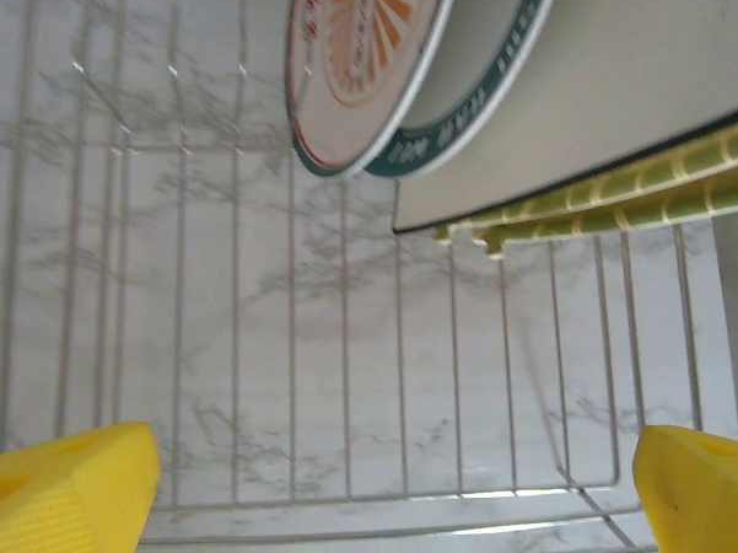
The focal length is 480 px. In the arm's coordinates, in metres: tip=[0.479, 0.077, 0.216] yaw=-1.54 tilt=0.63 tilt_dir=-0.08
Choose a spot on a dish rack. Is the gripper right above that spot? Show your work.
Dish rack: pixel (369, 369)
Where the gripper would land: (370, 386)
Offset right in the picture ~ -0.001 m
Offset up in the picture ~ 0.010 m
Picture right, in the arm's axes = (cos(yaw), sin(yaw)) = (cos(-1.54), sin(-1.54)) = (0.031, -1.000)
Picture up, in the arm's axes = (-sin(yaw), cos(yaw)) = (1.000, 0.031)
Move = offset right * picture right + offset up * picture up = -0.001 * (0.031, -1.000) + 0.010 * (1.000, 0.031) = (0.010, 0.001) m
Goal = tip + move = (0.479, 0.077) + (0.010, 0.001) = (0.489, 0.078) m
Length of the move = sqrt(0.010**2 + 0.001**2) = 0.010 m
Lined up (within 0.02 m)? 0.010 < 0.02, so yes
